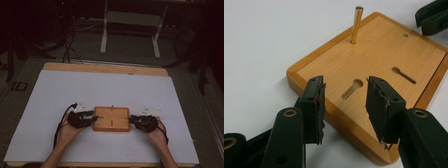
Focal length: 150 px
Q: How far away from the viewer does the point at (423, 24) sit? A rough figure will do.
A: 201 mm
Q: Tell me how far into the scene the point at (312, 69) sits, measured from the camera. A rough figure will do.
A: 151 mm
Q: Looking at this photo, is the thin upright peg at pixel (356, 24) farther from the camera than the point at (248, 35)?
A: no
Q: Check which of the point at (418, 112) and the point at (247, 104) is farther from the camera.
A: the point at (247, 104)
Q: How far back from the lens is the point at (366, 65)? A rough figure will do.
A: 163 mm
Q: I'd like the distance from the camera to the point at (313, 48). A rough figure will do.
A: 196 mm
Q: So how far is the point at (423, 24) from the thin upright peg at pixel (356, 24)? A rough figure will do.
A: 99 mm
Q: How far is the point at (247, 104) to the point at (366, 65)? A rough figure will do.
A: 125 mm
